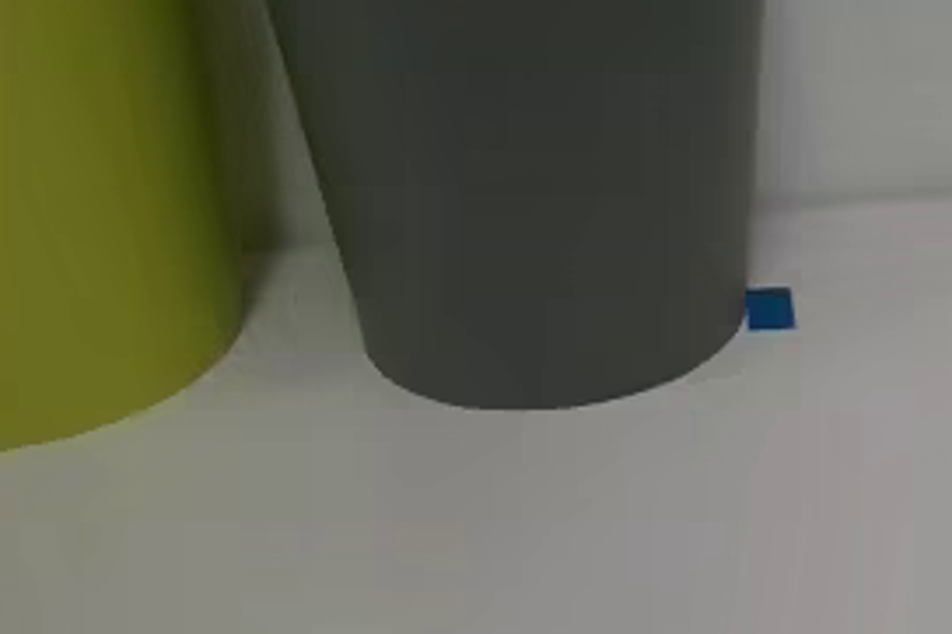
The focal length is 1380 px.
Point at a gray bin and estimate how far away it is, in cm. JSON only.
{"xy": [519, 36], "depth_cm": 45.3}
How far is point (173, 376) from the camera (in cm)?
58.3
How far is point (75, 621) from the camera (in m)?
0.45
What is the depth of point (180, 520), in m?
0.50
